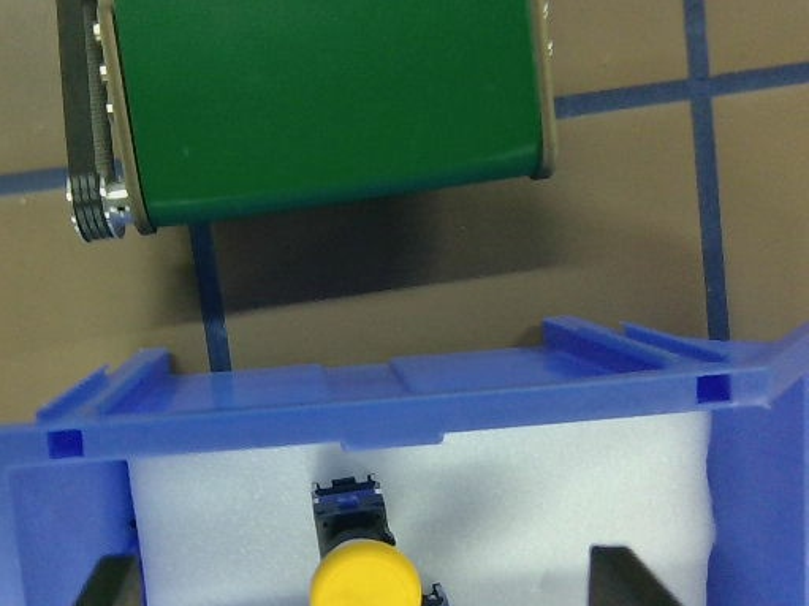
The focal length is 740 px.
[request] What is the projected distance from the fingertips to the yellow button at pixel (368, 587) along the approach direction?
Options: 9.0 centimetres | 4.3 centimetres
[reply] 9.0 centimetres
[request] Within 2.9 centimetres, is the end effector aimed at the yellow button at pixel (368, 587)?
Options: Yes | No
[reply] No
